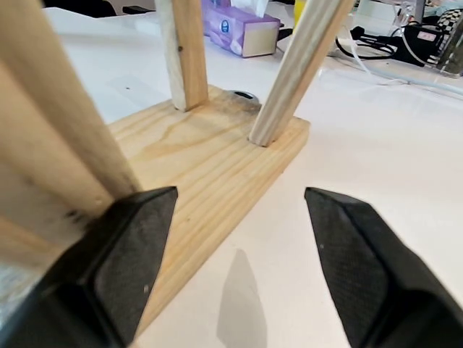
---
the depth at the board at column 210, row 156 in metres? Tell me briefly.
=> 0.172 metres.
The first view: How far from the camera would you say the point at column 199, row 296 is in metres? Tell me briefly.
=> Maybe 0.116 metres.
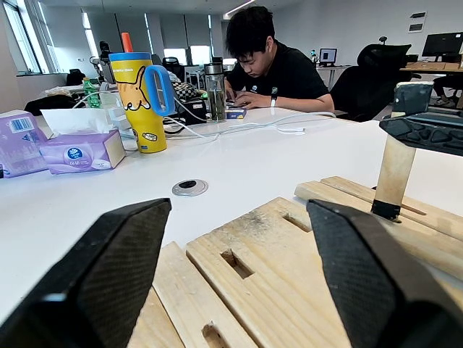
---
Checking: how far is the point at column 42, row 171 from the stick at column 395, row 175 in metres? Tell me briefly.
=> 0.609 metres or so.
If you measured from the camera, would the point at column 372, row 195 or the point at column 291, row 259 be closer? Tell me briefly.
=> The point at column 291, row 259 is closer.
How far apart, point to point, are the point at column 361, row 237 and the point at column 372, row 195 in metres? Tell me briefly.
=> It's about 0.229 metres.
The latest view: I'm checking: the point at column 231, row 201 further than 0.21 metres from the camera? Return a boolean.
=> True
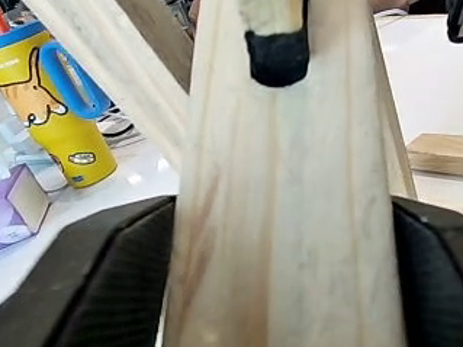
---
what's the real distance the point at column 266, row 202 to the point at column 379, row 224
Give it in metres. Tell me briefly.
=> I'd say 0.021 metres.
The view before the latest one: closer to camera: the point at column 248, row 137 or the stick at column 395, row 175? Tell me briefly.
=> The closer one is the stick at column 395, row 175.
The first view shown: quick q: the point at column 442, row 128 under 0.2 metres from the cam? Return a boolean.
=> False
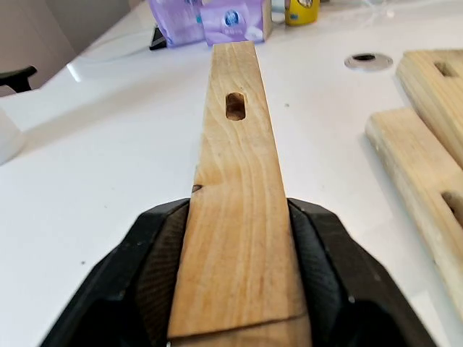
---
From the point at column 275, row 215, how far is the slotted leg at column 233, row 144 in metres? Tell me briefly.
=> Around 0.044 metres, point to point.
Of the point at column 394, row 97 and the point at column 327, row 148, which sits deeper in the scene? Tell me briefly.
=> Looks like the point at column 394, row 97.
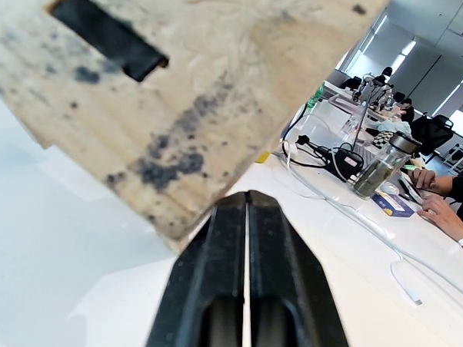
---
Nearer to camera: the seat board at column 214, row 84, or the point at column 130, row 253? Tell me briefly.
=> Looks like the seat board at column 214, row 84.
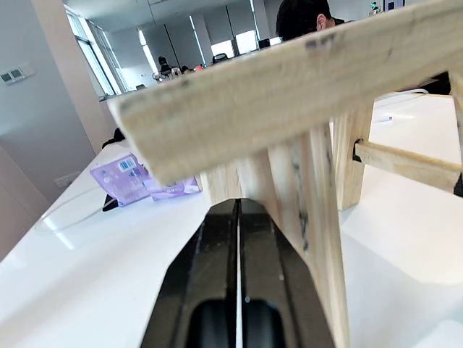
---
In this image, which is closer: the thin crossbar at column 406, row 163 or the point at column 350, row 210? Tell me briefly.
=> It looks like the thin crossbar at column 406, row 163 is nearer.
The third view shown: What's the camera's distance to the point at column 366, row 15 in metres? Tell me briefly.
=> Around 0.094 metres.
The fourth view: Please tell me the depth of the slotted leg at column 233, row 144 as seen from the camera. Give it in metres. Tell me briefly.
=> Roughly 0.110 metres from the viewpoint.
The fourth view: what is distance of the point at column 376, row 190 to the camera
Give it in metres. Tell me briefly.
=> It's 0.159 metres away.
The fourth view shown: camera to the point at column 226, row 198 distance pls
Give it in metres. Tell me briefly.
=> The point at column 226, row 198 sits about 0.091 metres away.
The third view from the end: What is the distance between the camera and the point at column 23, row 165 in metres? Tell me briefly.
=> Roughly 0.251 metres.
